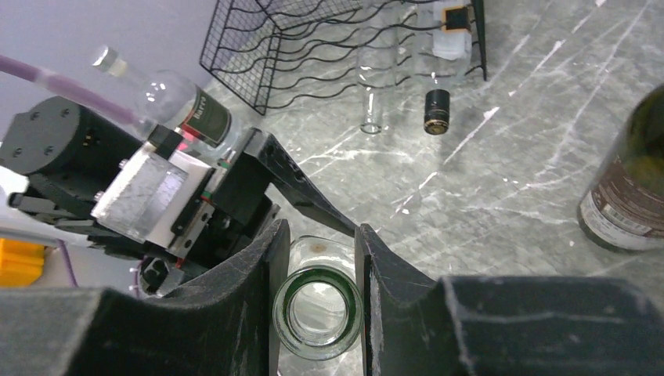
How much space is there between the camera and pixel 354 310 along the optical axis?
117mm

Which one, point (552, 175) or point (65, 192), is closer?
point (65, 192)

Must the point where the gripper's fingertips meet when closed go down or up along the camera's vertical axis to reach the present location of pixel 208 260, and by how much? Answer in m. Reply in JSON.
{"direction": "down", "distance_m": 0.035}

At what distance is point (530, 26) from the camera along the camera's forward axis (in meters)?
0.449

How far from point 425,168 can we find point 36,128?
1.249 feet

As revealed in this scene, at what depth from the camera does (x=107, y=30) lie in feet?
1.894

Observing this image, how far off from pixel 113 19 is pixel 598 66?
726mm

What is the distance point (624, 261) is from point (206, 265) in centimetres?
37.8

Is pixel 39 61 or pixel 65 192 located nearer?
pixel 65 192

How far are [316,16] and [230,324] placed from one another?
67.0cm

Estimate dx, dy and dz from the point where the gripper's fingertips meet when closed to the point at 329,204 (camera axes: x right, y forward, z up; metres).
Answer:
(-0.001, 0.113, 0.005)

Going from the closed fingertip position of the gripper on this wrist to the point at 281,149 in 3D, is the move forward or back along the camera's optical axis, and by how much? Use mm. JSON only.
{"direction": "forward", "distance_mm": 90}

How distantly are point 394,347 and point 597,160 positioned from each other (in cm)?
40.8

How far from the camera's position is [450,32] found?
0.405 m

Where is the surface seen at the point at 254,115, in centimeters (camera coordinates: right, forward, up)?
(-15.1, 61.7, 12.9)

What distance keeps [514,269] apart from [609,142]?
0.171 meters

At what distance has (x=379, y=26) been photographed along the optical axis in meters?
0.561

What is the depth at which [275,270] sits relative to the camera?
114 millimetres

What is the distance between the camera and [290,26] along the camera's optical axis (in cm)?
65.9

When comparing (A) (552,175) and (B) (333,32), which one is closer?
(A) (552,175)

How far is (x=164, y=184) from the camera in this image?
0.569 feet

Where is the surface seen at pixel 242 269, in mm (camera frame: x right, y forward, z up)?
(-25, 89, -22)

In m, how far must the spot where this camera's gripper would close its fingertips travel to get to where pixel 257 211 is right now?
0.141

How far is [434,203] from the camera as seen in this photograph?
0.420m

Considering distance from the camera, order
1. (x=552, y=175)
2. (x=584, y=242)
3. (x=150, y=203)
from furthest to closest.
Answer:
(x=552, y=175), (x=584, y=242), (x=150, y=203)

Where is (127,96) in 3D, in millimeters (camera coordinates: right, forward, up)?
(-413, 660, 176)

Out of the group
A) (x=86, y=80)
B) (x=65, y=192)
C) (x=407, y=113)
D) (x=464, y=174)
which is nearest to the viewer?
(x=65, y=192)
